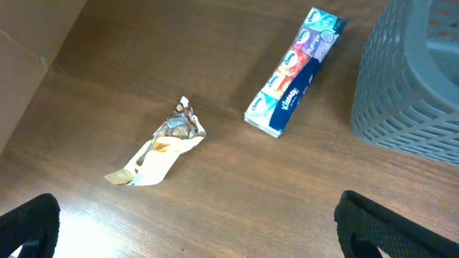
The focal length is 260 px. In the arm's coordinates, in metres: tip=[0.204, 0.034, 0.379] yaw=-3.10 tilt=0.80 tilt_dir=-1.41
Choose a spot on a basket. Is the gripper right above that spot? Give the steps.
Basket: at (406, 104)
Spot straight below the gripper: (234, 206)
Gap right in the picture ~ 0.191 m
Gap up in the picture ~ 0.103 m
Picture right, in the arm's axes = (cos(yaw), sin(yaw)) = (cos(-3.10), sin(-3.10)) = (-0.999, -0.042)
Picture up, in the arm's axes = (-sin(yaw), cos(yaw)) = (0.042, -0.999)
Move = gap right * picture right + gap up * picture up = 0.191 * (-0.999, -0.042) + 0.103 * (0.042, -0.999) = (-0.186, -0.111) m
New position = tip + move = (0.204, 0.034) + (-0.186, -0.111) = (0.018, -0.077) m
Length of the move = sqrt((-0.186)**2 + (-0.111)**2) = 0.217 m
Lined up (within 0.02 m)? 0.217 >= 0.02, so no
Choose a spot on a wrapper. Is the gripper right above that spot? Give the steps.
Wrapper: at (180, 134)
Spot straight below the gripper: (234, 206)
Gap right in the picture ~ -0.091 m
Gap up in the picture ~ 0.121 m
Picture right, in the arm's axes = (cos(yaw), sin(yaw)) = (cos(-3.10), sin(-3.10)) = (-0.999, -0.042)
Picture up, in the arm's axes = (-sin(yaw), cos(yaw)) = (0.042, -0.999)
Move = gap right * picture right + gap up * picture up = -0.091 * (-0.999, -0.042) + 0.121 * (0.042, -0.999) = (0.096, -0.117) m
New position = tip + move = (0.204, 0.034) + (0.096, -0.117) = (0.300, -0.083) m
Length of the move = sqrt(0.096**2 + (-0.117)**2) = 0.151 m
Lined up (within 0.02 m)? 0.151 >= 0.02, so no
